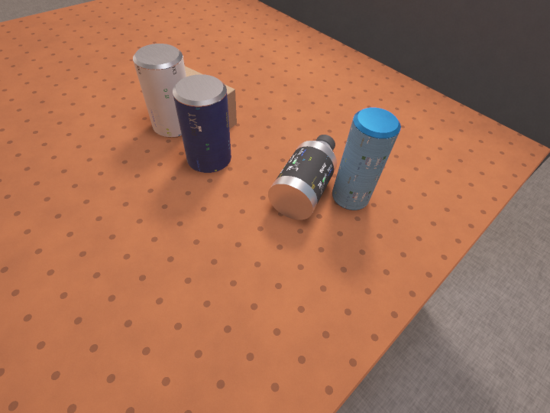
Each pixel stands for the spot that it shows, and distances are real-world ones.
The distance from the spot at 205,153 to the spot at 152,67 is 5.1 inches.
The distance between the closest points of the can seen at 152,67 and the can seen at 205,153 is 1.4 inches.
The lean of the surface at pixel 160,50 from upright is 90 degrees.
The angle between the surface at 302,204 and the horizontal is 90 degrees.
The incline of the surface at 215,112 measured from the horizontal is 90 degrees.
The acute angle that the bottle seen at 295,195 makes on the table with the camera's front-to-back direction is 22 degrees.
